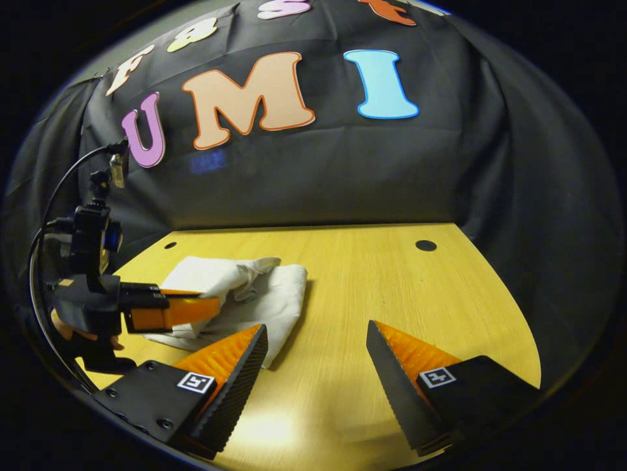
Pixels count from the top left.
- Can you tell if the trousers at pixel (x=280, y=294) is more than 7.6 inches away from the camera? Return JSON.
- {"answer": true}
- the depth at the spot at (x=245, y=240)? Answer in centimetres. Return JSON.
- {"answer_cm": 65.6}
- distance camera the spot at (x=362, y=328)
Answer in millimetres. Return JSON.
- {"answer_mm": 293}
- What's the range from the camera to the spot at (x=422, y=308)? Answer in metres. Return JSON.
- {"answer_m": 0.307}
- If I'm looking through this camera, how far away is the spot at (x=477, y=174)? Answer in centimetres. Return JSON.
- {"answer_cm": 49.1}
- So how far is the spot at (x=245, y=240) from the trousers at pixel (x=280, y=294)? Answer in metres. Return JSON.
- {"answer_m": 0.363}
